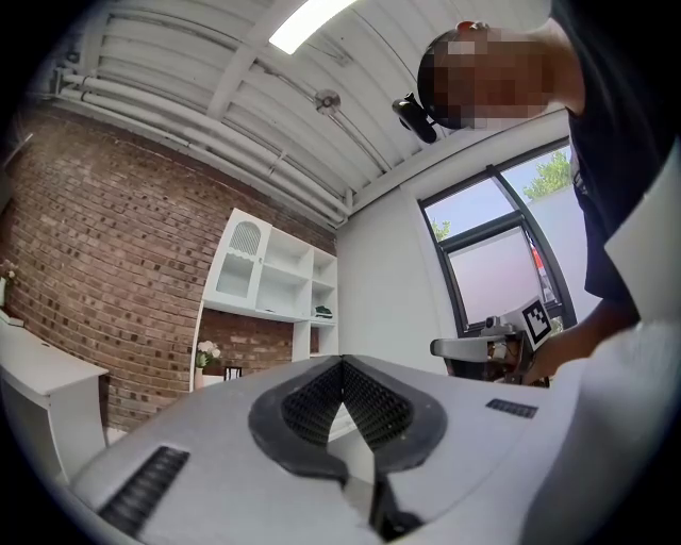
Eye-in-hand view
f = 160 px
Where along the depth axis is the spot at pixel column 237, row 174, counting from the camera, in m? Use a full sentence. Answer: In this image, the depth of the spot at pixel column 237, row 174 is roughly 1.4 m.
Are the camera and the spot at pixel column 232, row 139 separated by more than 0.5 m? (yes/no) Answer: yes
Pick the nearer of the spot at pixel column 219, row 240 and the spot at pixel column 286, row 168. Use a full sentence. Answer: Looking at the spot at pixel column 219, row 240 and the spot at pixel column 286, row 168, what sits nearer the lens is the spot at pixel column 219, row 240.
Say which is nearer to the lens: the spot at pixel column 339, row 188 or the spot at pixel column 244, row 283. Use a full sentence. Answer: Of the spot at pixel column 339, row 188 and the spot at pixel column 244, row 283, the camera is closer to the spot at pixel column 244, row 283.
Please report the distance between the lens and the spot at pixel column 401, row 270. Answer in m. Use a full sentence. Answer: The camera is separated from the spot at pixel column 401, row 270 by 1.5 m.
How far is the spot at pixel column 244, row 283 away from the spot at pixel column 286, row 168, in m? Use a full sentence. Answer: From the spot at pixel column 244, row 283 to the spot at pixel column 286, row 168 it is 1.2 m.
